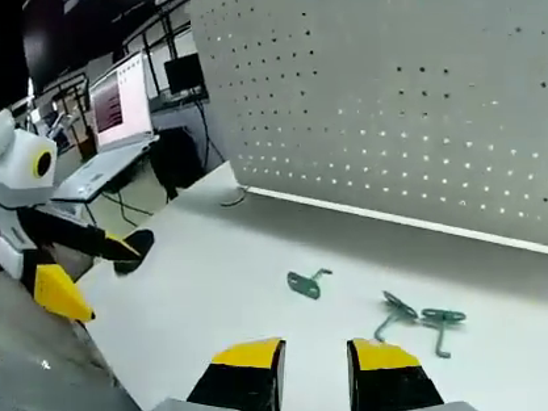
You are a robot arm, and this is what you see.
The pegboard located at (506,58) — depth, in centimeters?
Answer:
16.1 cm.
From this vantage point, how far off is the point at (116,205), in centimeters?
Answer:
258.9 cm.
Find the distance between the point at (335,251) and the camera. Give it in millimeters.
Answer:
338 mm.
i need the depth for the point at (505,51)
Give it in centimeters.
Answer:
15.8 cm.
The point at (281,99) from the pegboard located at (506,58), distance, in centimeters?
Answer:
28.3 cm.
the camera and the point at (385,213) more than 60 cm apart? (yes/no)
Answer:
No.
